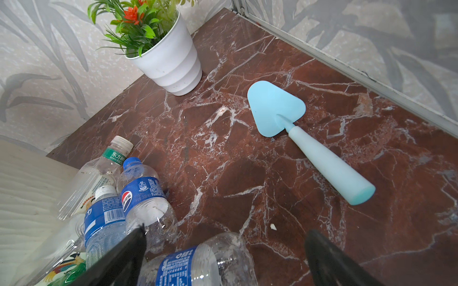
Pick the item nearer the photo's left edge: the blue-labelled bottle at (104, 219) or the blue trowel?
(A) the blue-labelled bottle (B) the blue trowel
A
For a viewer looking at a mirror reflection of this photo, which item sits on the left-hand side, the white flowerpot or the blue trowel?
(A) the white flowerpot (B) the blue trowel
B
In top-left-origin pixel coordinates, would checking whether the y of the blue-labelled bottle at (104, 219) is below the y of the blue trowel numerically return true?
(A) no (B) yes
A
